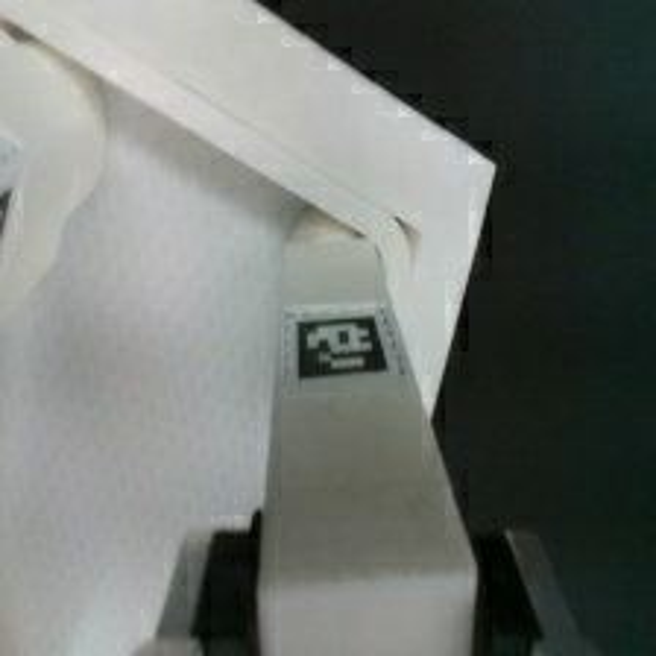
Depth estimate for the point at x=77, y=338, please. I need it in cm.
18.7cm
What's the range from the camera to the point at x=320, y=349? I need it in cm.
10.3cm
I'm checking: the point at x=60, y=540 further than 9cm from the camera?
yes
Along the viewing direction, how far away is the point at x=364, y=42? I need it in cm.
17.6cm
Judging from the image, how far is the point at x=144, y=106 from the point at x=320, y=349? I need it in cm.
10.7cm
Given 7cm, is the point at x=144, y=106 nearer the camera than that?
no
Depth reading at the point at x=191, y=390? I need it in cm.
19.7cm
